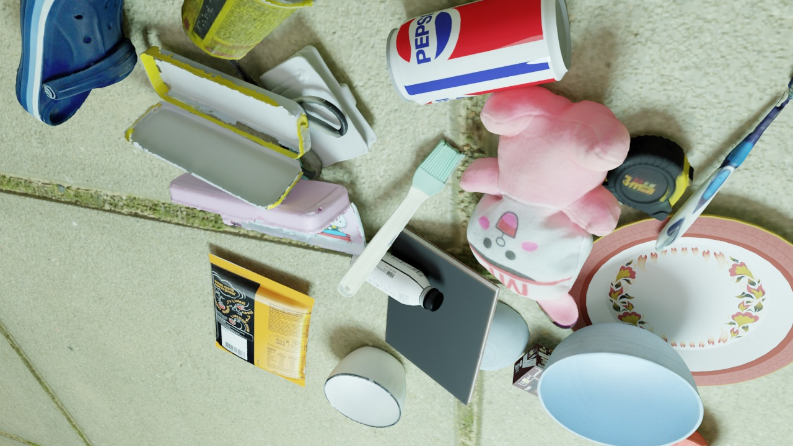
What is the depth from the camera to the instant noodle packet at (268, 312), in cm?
82.9
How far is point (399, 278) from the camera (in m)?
0.614
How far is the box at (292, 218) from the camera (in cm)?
62.8
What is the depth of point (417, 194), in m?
0.590
